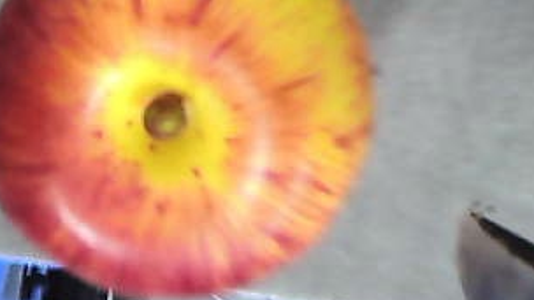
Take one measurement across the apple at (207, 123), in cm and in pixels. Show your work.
Physical size: about 6.8 cm
Edges: (6, 3), (340, 203)
Size in pixels = sqrt((340 - 6)^2 + (203 - 3)^2) = 389 px
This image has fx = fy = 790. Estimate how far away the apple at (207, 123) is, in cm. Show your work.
Depth = focal length * physical size / size in pixels = 790 * 6.8 / 389 = 13.8 cm
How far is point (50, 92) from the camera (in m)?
0.13
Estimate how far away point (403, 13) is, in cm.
19.3
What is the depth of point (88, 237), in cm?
13.6
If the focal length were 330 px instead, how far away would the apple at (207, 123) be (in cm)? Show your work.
Depth = focal length * physical size / size in pixels = 330 * 6.8 / 389 = 5.8 cm
